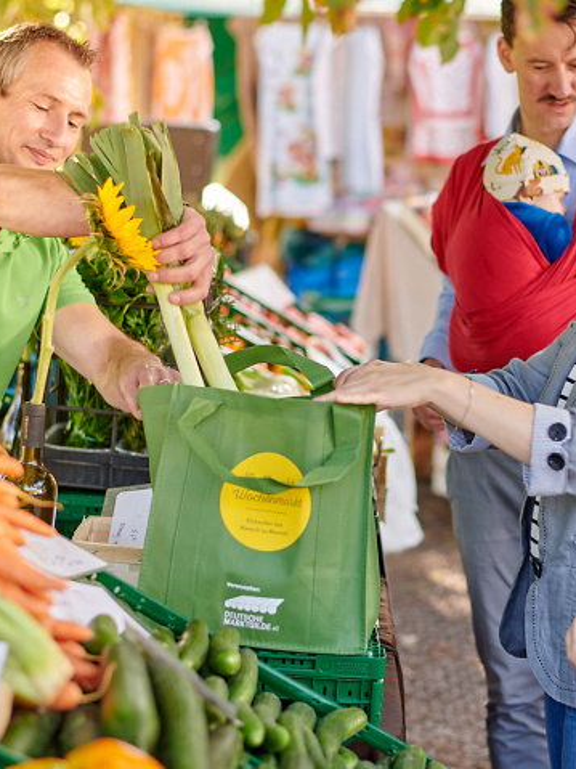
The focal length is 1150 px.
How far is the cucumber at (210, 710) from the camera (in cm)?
154.2
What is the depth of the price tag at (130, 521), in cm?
219.5
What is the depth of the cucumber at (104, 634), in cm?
145.8
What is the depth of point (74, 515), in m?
2.619
